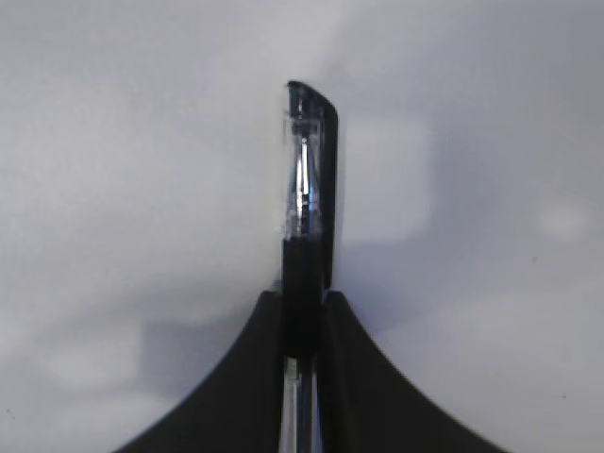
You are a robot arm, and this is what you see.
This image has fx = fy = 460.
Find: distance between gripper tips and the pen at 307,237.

2.1 cm.

